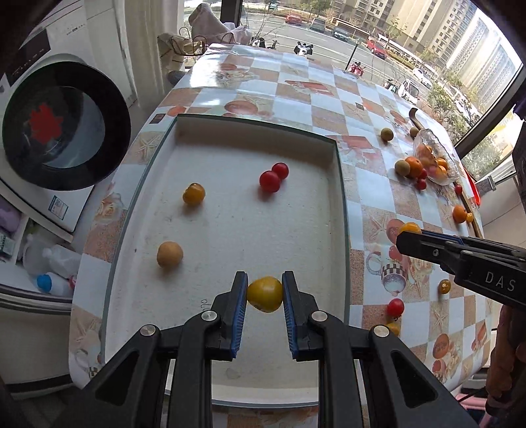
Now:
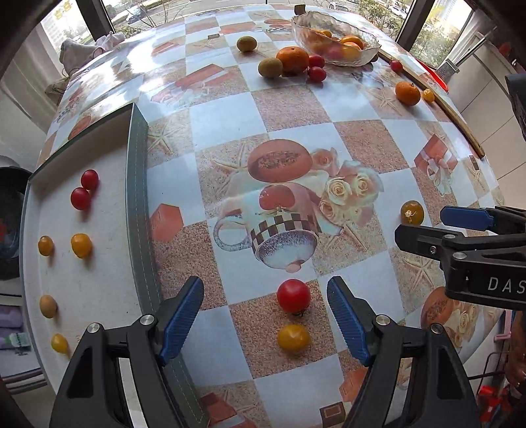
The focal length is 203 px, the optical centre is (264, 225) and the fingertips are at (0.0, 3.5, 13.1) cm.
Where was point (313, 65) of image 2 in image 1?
[422, 177]
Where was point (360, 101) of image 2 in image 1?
[435, 212]
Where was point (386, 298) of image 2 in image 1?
[423, 327]
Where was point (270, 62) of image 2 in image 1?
[403, 164]
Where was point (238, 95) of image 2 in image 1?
[382, 177]
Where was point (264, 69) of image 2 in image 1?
[399, 168]
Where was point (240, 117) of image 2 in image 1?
[383, 194]
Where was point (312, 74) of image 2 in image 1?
[419, 183]
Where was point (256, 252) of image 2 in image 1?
[382, 279]
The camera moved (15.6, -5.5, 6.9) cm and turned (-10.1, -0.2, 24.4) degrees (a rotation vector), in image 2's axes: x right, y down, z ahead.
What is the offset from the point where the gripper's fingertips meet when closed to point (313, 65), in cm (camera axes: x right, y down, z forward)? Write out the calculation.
Same point in image 1: (422, 177)
Lens distortion: too large to triangulate
Depth by eye: about 18.3 cm
Right of the camera: about 5.9 cm
Down from the camera: about -19.2 cm
From the fingertips = (right, down, depth) - fingertips = (5.9, -19.2, 18.3) - (0.0, 3.5, 13.1) = (5.9, -22.7, 5.2) cm
Between the fingers? no
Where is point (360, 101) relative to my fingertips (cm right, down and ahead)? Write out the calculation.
Same point in image 1: (435, 212)
Lens distortion: too large to triangulate
Depth by eye: about 18.2 cm
Right of the camera: about 10.9 cm
Down from the camera: about -14.0 cm
From the fingertips = (right, down, depth) - fingertips = (10.9, -14.0, 18.2) - (0.0, 3.5, 13.1) = (10.9, -17.5, 5.1) cm
Between the fingers? no
